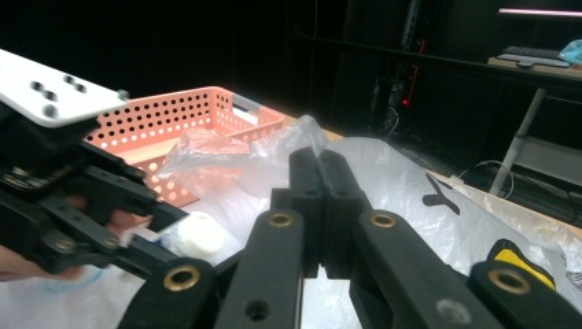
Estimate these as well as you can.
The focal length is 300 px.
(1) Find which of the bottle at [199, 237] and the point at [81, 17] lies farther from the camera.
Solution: Comparing how far the bottle at [199, 237] and the point at [81, 17] are from the camera, the farther is the point at [81, 17].
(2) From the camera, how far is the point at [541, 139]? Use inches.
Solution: The range from the camera to the point at [541, 139] is 52.3 in.
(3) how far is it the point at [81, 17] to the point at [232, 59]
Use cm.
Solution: The segment joining the point at [81, 17] and the point at [232, 59] has a length of 54.3 cm.
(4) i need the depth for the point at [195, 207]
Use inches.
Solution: Along the camera's viewing axis, the point at [195, 207] is 14.6 in out.
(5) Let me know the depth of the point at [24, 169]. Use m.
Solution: Relative to the camera, the point at [24, 169] sits at a depth of 0.165 m.
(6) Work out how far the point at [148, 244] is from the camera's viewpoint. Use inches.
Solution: The camera is separated from the point at [148, 244] by 7.0 in.
